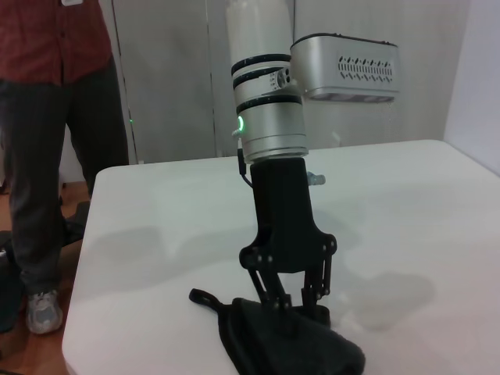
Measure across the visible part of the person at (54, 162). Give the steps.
Actual size ~ 32.4 cm
Endpoints: (8, 168), (127, 155)
Apparent size = sqrt((127 - 8)**2 + (168 - 155)**2) = 120 px
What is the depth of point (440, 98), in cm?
107.1
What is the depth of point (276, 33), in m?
0.355
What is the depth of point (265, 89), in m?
0.352
